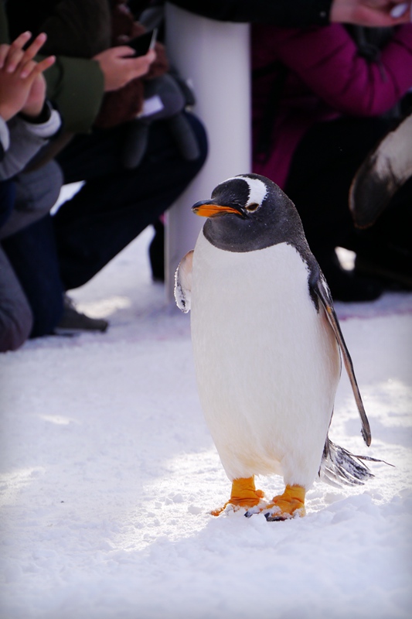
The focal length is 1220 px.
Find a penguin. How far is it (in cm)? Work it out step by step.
Pixel: (265, 348)
Edges: (235, 176), (295, 515)
Apparent size = √((295 - 235)² + (515 - 176)²) = 344 px
True size ≈ 68.0 cm
Distance from the camera = focal length × true size / apparent size = 1220 × 68.0 / 344 = 241.2 cm
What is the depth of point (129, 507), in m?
2.556
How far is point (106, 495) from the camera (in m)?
2.623
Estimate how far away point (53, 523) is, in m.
2.464
